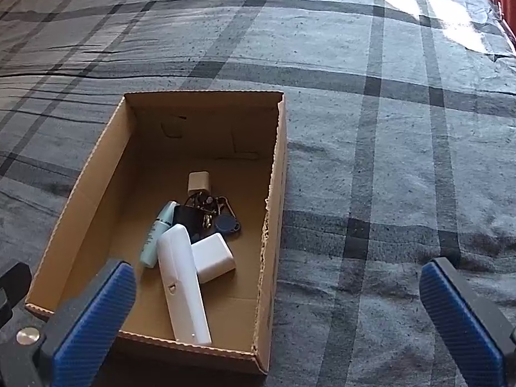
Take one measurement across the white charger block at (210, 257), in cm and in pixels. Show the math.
Actual size ≈ 4.5 cm
Endpoints: (202, 239), (219, 276)
Size in the image = √((219 − 202)² + (276 − 239)²) = 41 px
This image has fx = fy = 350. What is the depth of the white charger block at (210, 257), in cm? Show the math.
Depth = focal length × actual size / size in the image = 350 × 4.5 / 41 = 38.4 cm
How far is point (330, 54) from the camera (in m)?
0.649
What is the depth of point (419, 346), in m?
0.302
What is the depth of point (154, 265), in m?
0.371
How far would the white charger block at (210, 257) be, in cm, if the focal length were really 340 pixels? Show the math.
Depth = focal length × actual size / size in the image = 340 × 4.5 / 41 = 37.3 cm
